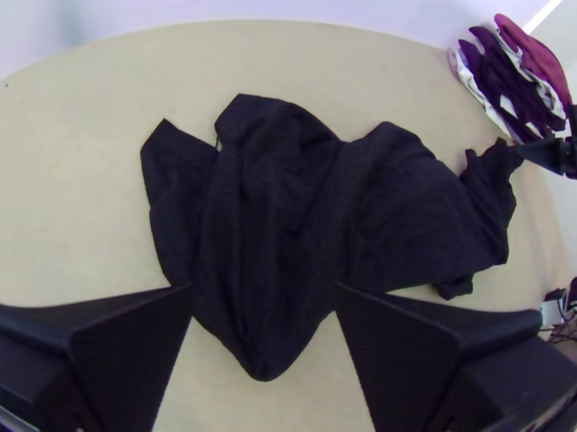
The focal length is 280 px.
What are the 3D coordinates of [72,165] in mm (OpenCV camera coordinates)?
(-236, -58, 233)

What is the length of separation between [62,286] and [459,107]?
0.70m

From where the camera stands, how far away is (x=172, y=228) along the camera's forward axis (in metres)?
0.24

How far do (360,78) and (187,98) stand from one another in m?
0.26

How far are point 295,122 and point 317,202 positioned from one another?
0.09 metres

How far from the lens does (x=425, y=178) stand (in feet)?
0.97

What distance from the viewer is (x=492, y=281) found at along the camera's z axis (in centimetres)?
34.8

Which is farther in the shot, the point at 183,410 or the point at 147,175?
the point at 147,175

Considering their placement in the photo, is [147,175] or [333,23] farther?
[333,23]

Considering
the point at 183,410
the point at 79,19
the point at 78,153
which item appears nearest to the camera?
the point at 183,410

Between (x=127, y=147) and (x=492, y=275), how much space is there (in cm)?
54.3

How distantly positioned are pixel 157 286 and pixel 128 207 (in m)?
0.08

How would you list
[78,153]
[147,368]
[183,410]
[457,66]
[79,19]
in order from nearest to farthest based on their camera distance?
[147,368] < [183,410] < [78,153] < [79,19] < [457,66]

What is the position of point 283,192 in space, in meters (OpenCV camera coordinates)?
(-0.005, -0.022, 0.260)

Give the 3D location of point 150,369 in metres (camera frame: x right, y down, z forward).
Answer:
(-0.043, 0.049, 0.069)

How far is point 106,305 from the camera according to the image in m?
0.06

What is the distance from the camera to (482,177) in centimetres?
35.8

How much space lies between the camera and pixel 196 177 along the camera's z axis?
267 millimetres

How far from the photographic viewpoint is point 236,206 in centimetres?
23.6

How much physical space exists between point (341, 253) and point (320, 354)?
0.339 feet

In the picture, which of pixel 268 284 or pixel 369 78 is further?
pixel 369 78

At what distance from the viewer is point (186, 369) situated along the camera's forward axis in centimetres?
21.1

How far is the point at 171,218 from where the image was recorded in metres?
0.24
